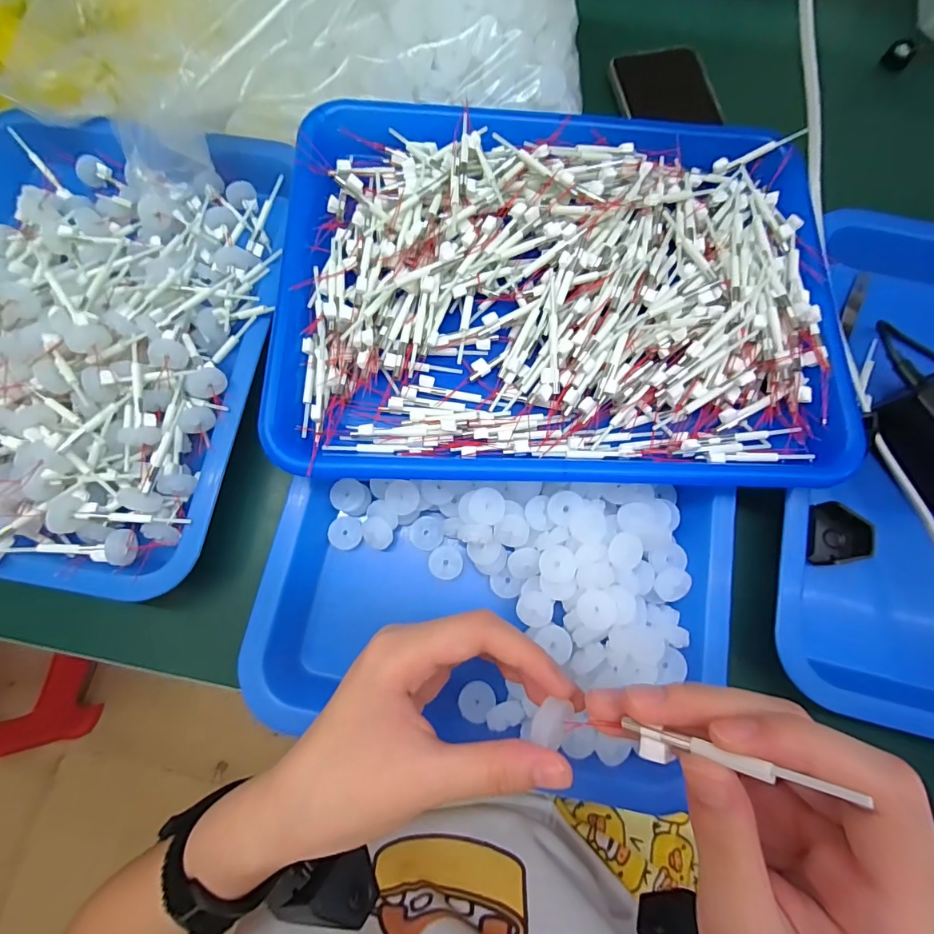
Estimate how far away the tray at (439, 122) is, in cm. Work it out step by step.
Endpoints: (269, 339), (848, 358)
Actual size ≈ 36.1 cm
Size in the image = √((848 − 269)² + (358 − 339)²) = 579 px
Focal length ≈ 450 px
Distance = focal length × actual size / size in the image = 450 × 36.1 / 579 = 28.1 cm
